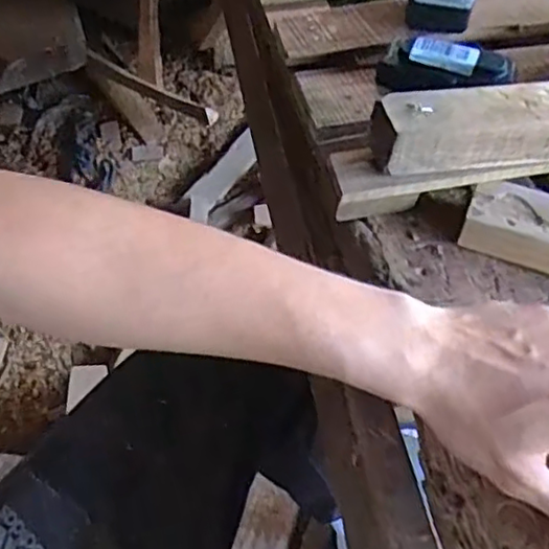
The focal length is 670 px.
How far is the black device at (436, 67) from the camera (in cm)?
54.3
